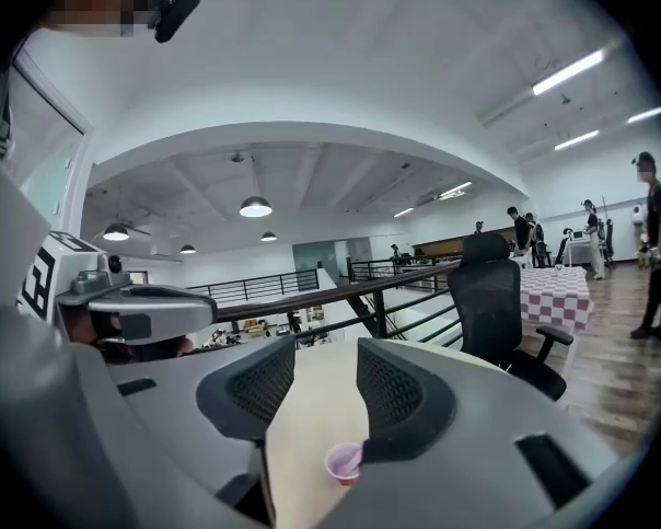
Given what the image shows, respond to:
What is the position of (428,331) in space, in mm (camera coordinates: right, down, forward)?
(1942, 1329, 2903)

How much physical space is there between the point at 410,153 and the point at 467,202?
4956 millimetres

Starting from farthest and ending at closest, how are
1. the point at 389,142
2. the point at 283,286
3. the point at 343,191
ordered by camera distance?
the point at 283,286
the point at 343,191
the point at 389,142

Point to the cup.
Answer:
[343,464]

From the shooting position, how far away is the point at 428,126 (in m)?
1.368

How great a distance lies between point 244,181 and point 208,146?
3.373 m

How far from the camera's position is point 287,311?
3.099 feet

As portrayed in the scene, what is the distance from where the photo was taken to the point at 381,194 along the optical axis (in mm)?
5454

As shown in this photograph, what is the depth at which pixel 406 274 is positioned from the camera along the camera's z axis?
1228 millimetres

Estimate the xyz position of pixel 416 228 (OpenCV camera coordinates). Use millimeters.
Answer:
(3685, -1533, 6563)

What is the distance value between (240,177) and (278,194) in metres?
1.514

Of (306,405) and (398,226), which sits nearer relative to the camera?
(306,405)

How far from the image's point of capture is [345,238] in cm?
692.5

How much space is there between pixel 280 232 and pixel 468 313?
6.362 meters

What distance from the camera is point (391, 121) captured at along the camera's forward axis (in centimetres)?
119.2

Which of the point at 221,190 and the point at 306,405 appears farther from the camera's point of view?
the point at 221,190

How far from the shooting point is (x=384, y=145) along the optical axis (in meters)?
1.319

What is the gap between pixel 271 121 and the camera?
0.885 meters
